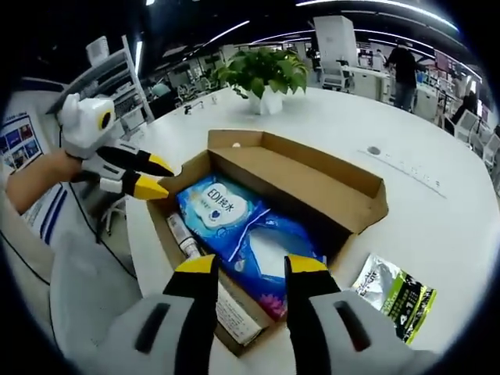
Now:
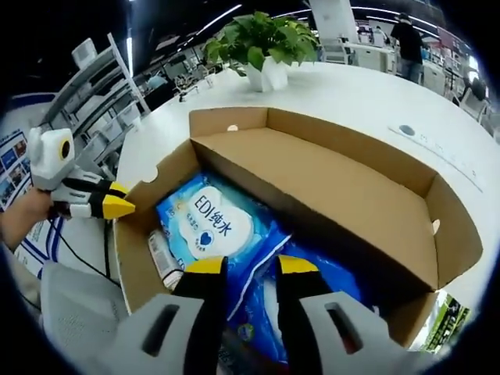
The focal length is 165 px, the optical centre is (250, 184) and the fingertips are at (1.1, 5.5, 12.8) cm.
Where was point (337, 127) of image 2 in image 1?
[311, 150]
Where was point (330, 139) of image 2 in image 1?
[305, 158]
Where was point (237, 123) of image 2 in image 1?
[240, 141]
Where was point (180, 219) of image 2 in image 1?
[195, 204]
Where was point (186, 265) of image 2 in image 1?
[200, 232]
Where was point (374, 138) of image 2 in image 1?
[335, 157]
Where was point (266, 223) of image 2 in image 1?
[255, 203]
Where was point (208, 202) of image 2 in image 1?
[217, 193]
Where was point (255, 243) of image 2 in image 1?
[248, 216]
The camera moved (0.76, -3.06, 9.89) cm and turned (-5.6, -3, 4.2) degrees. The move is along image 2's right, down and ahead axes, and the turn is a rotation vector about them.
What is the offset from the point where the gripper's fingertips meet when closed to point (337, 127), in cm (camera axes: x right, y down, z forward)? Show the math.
Same point in image 1: (311, 150)
Lens distortion: too large to triangulate
Depth by eye ≈ 19.8 cm
Right of the camera ≈ 12.1 cm
Down from the camera ≈ -8.0 cm
Offset = (right, down, depth) − fingertips = (12.1, -8.0, 19.8) − (1.1, 5.5, 12.8) = (11.0, -13.5, 7.0) cm
If I closed now, would that point be between the fingertips? no
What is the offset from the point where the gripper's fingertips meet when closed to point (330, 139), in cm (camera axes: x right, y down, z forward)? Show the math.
Same point in image 1: (305, 158)
Lens distortion: too large to triangulate
Depth by eye ≈ 21.2 cm
Right of the camera ≈ 11.5 cm
Down from the camera ≈ -6.5 cm
Offset = (right, down, depth) − fingertips = (11.5, -6.5, 21.2) − (1.1, 5.5, 12.8) = (10.4, -12.0, 8.4) cm
If I closed now, would that point be between the fingertips? no
